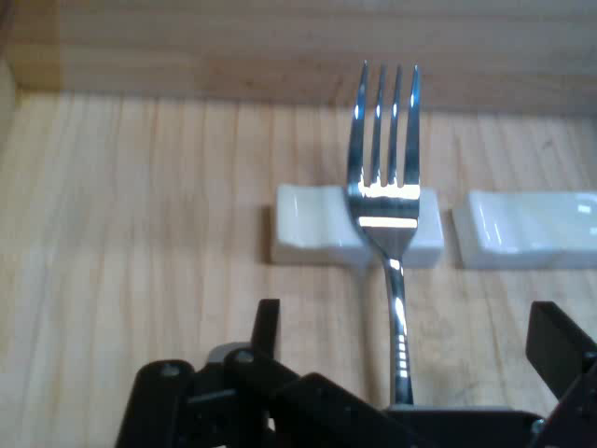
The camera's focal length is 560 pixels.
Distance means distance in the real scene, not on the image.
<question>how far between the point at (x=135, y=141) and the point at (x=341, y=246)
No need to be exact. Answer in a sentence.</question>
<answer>The direct distance between the point at (x=135, y=141) and the point at (x=341, y=246) works out to 0.12 m.</answer>
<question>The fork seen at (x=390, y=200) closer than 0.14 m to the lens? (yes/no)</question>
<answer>No</answer>
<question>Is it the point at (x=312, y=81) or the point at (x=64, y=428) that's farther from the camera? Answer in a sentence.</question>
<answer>Of the point at (x=312, y=81) and the point at (x=64, y=428), the one with the larger depth is the point at (x=312, y=81).</answer>
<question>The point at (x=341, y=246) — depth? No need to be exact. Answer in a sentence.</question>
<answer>The point at (x=341, y=246) appears at a camera distance of 0.24 m.</answer>
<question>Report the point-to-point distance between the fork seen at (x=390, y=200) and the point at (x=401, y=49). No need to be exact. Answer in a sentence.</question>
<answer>The vector from the fork seen at (x=390, y=200) to the point at (x=401, y=49) has a length of 0.08 m.</answer>
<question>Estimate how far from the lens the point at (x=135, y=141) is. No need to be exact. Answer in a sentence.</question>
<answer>In camera coordinates, the point at (x=135, y=141) has a depth of 0.28 m.</answer>
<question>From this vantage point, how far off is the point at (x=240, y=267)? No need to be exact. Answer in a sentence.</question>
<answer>In this image, the depth of the point at (x=240, y=267) is roughly 0.25 m.</answer>
